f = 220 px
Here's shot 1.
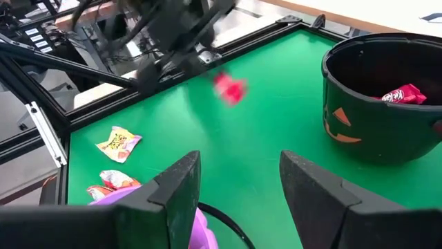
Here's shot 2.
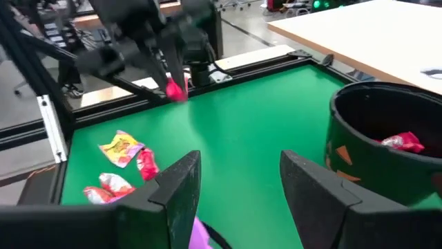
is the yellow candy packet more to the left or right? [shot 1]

Left

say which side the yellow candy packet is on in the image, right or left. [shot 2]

Left

